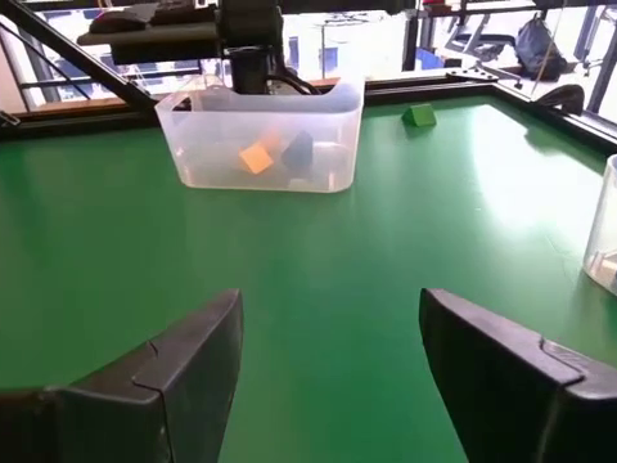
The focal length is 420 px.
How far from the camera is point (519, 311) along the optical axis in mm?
278

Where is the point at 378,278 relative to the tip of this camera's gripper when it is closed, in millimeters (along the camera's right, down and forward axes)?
(43, 15, 199)

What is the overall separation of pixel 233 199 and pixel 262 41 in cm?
23.9

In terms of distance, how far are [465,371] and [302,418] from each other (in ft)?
0.51

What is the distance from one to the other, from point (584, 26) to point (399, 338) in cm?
403.4

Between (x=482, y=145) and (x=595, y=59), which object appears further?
(x=595, y=59)

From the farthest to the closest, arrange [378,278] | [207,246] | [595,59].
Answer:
[595,59] > [207,246] > [378,278]

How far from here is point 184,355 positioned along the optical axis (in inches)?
2.73

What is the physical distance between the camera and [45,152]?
1.725 feet

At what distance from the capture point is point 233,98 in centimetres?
48.8

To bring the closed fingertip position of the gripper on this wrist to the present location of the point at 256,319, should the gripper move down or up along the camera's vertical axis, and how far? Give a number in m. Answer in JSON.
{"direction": "down", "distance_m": 0.039}

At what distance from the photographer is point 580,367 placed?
0.07m

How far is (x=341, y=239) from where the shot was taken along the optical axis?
35.0cm

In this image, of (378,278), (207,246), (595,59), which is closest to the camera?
(378,278)

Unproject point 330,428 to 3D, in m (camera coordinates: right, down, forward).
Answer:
(0.011, 0.100, 0.213)

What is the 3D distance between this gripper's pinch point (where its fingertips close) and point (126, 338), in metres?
0.20

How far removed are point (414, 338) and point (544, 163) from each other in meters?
0.31

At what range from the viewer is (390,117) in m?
0.59

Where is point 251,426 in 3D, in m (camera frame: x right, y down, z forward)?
(-0.030, 0.100, 0.214)

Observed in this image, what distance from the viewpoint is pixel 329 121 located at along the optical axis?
14.15 inches

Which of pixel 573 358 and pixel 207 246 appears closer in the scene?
pixel 573 358

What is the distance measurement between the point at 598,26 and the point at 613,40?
0.69 meters

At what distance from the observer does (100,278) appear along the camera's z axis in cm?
31.4

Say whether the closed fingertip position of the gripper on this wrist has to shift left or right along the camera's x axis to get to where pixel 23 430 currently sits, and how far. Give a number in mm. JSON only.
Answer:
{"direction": "left", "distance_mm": 33}

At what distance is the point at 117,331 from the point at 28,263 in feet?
0.41

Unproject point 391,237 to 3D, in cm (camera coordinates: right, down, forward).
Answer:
(6.8, 0.5, 35.0)

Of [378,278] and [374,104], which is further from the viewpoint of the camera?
[374,104]
